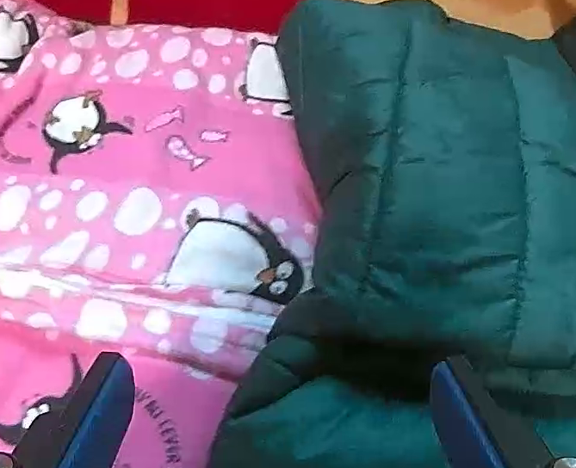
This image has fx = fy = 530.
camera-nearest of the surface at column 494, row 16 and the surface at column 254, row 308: the surface at column 254, row 308
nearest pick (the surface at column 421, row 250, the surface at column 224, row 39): the surface at column 421, row 250
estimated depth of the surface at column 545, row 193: 17 centimeters
